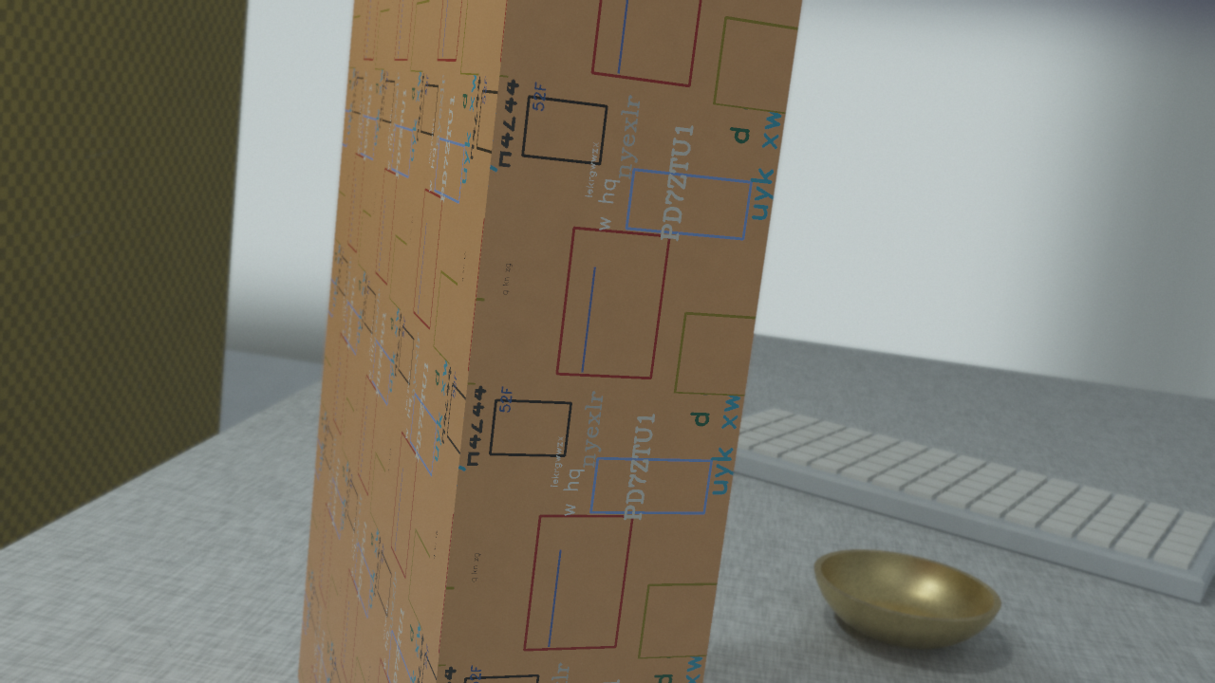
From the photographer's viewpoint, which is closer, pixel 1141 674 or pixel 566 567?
pixel 566 567

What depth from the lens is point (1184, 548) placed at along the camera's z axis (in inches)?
25.61

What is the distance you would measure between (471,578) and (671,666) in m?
0.047

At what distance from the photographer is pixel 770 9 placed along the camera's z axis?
0.736 feet

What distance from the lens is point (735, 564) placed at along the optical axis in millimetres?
593

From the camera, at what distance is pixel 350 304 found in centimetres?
35.8

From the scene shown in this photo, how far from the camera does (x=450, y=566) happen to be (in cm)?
22.7

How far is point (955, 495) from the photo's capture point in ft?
2.289

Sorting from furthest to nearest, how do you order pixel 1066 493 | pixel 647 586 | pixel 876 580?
pixel 1066 493
pixel 876 580
pixel 647 586

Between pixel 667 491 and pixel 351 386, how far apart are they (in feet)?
0.454

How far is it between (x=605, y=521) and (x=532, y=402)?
2.8 centimetres

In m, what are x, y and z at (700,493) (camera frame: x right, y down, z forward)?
(0.018, 0.030, 0.241)

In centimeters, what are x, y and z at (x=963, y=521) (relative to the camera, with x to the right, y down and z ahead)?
(19.4, 9.8, 67.5)

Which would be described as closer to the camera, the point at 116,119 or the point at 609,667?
the point at 609,667

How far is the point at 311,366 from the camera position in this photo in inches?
194.21

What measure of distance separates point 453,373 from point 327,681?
0.548 ft

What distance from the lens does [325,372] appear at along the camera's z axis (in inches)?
15.86
